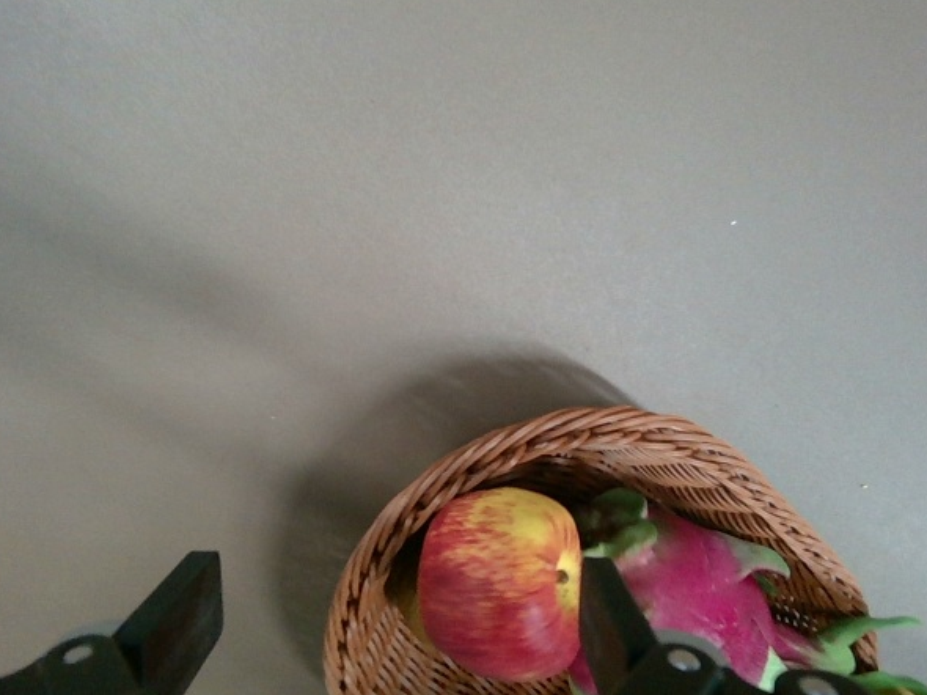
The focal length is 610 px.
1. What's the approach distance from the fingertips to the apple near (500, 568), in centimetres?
5.4 centimetres
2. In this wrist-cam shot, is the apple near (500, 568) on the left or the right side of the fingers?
Right
